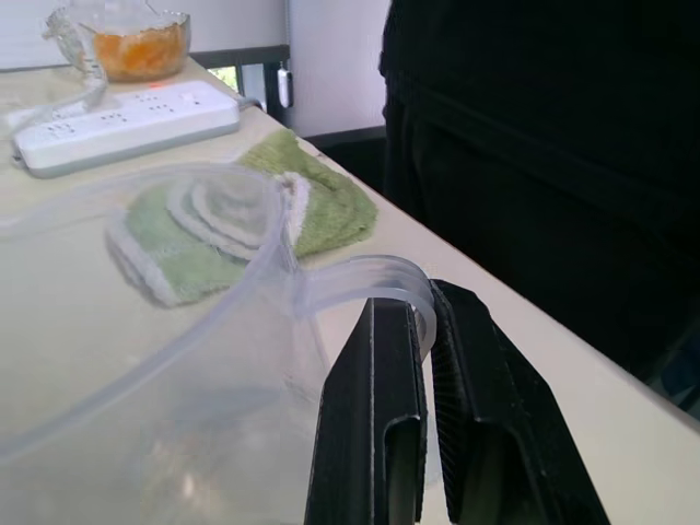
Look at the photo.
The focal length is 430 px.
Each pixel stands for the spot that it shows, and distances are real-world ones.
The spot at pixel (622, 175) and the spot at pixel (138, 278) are 256mm apart.
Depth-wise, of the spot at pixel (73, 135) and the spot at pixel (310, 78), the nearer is the spot at pixel (73, 135).
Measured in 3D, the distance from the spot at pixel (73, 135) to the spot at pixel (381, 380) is 380mm.
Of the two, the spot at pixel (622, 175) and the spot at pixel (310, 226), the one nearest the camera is the spot at pixel (622, 175).
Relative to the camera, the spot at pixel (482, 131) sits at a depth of 269mm.
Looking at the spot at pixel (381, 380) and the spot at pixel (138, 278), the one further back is the spot at pixel (138, 278).
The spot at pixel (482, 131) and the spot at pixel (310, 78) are 657mm apart.
